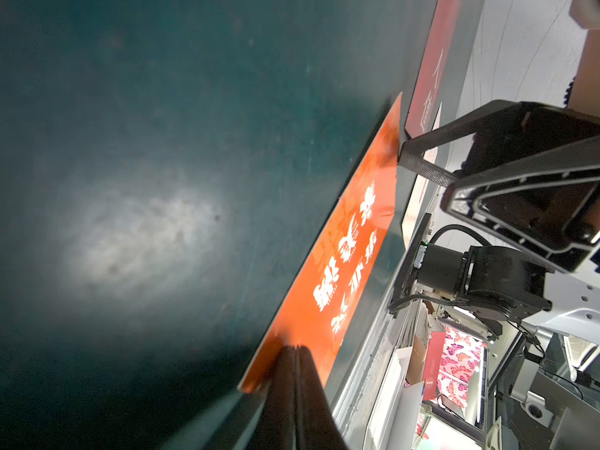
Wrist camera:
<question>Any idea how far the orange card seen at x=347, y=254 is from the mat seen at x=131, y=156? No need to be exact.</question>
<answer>Just about 11 cm.</answer>
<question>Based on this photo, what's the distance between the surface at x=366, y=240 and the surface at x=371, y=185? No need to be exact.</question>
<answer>About 3 cm.</answer>
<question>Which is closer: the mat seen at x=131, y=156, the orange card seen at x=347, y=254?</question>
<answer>Closer: the mat</answer>
